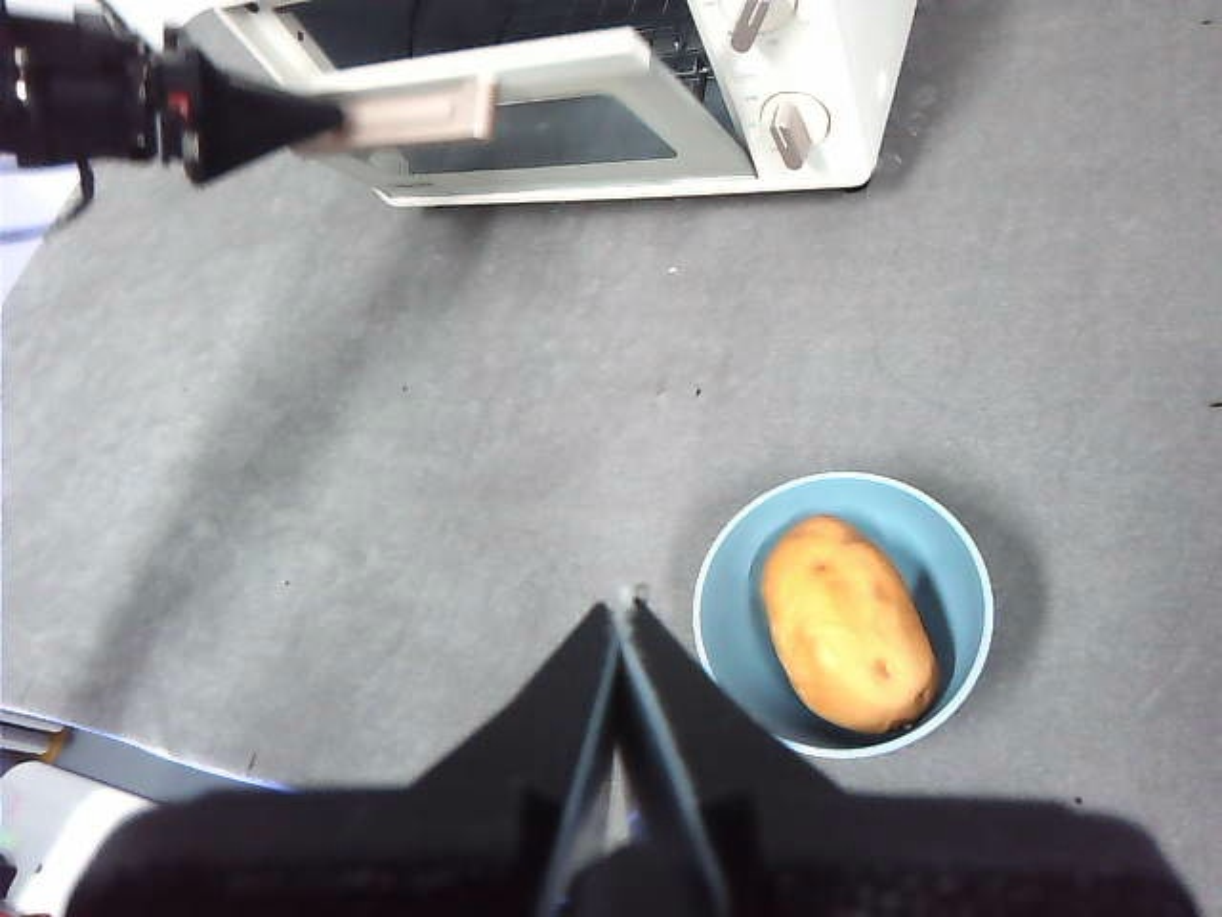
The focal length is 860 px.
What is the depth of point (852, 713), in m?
0.347
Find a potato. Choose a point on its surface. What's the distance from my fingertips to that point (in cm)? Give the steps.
Where the fingertips would meet: at (625, 622), depth: about 13.4 cm
Potato: at (850, 639), depth: about 34.5 cm
Ahead = object depth - fingertip depth = 34.5 - 13.4 = 21.1 cm
Right of the fingertips: about 9.0 cm
Down from the fingertips: about 4.7 cm
Straight-line distance = sqrt(ahead^2 + right^2 + down^2) = sqrt(21.1^2 + 9.0^2 + 4.7^2) = 23.4 cm
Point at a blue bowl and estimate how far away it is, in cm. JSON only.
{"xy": [936, 554], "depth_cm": 37.5}
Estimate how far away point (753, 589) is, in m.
0.400
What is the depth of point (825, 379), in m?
0.469
